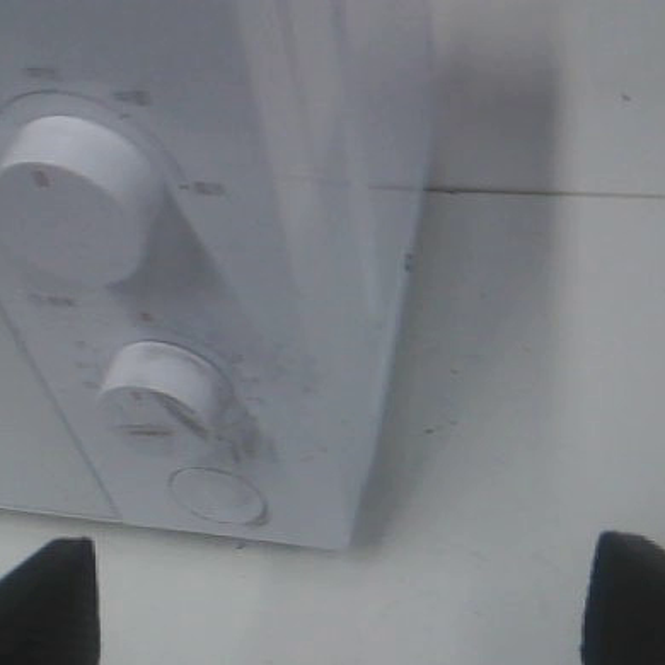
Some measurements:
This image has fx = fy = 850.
To line up with the round button @ (x=77, y=195), the gripper must shift left.
